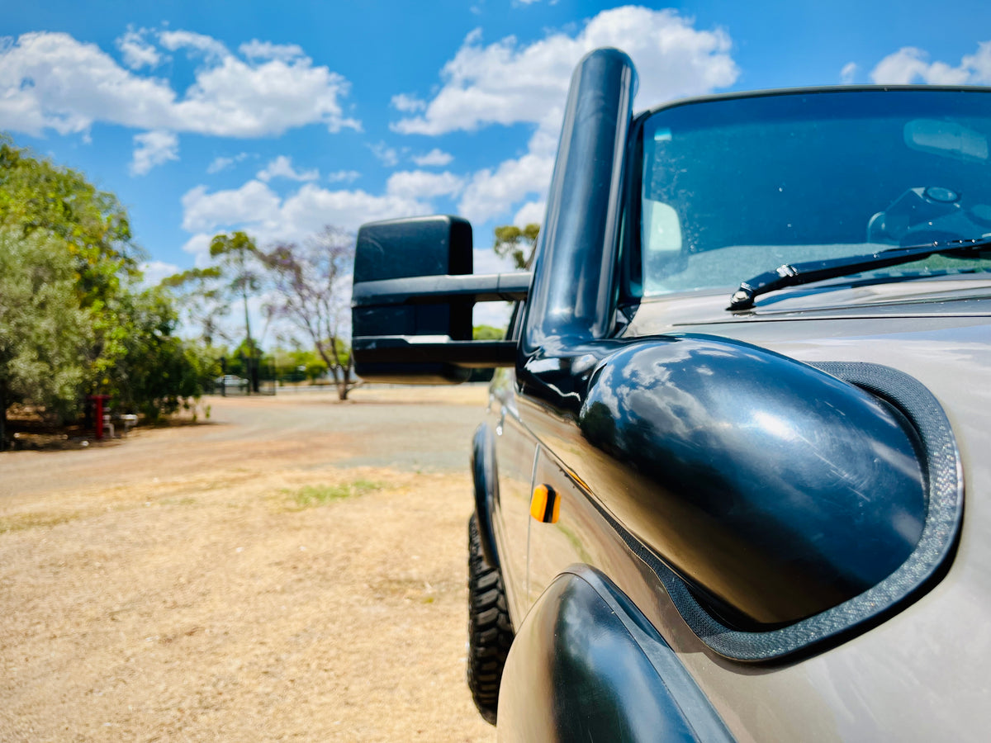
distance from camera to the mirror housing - 1.5m.
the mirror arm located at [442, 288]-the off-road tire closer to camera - The mirror arm.
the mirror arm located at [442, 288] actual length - 0.3m.
